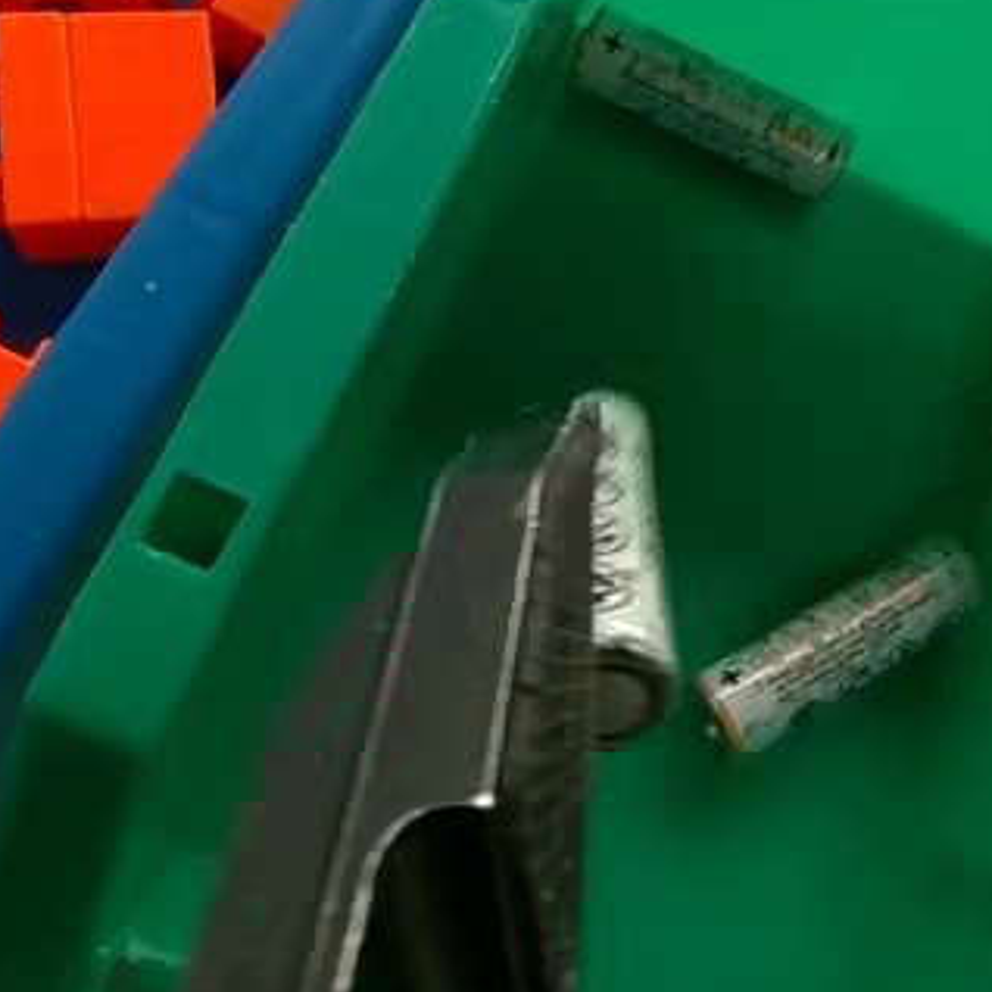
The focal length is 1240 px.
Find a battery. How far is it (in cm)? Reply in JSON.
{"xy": [862, 631], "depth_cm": 18.3}
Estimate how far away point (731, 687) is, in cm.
17.7
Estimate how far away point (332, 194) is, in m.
0.11
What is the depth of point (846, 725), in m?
0.19
